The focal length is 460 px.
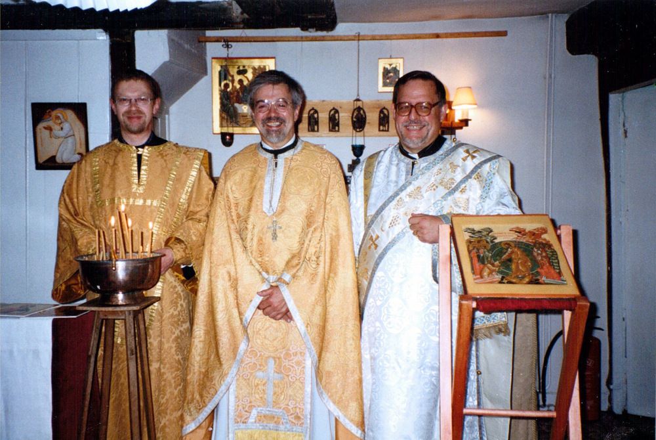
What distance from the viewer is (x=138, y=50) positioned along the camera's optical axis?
404 centimetres

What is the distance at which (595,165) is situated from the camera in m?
4.54

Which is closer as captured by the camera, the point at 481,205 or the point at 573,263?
the point at 573,263

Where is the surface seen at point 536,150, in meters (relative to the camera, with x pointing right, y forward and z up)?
(2.09, 4.62, 0.70)

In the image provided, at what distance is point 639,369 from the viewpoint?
4.18 metres

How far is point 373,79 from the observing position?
4.77m

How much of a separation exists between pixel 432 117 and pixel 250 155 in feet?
3.36

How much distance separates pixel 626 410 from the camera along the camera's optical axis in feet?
14.0

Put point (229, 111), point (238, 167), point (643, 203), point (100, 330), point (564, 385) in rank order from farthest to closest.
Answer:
point (229, 111) → point (643, 203) → point (238, 167) → point (100, 330) → point (564, 385)

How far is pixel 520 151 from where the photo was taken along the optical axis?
15.2 feet

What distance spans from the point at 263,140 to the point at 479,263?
142cm

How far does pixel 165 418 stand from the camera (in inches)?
99.8

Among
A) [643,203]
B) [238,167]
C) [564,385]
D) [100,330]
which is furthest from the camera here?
[643,203]

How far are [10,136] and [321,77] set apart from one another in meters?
2.94

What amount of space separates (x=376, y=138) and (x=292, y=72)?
3.64 feet

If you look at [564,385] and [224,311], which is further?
[224,311]

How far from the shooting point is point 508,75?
182 inches

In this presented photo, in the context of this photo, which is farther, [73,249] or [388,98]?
[388,98]

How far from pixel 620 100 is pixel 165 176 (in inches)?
161

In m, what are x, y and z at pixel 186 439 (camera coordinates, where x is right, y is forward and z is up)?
(-0.74, 2.43, -1.15)

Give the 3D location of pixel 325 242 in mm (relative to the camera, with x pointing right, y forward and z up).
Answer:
(-12, 2426, -115)

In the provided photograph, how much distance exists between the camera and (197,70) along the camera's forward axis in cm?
461

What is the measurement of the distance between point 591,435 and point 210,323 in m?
3.35
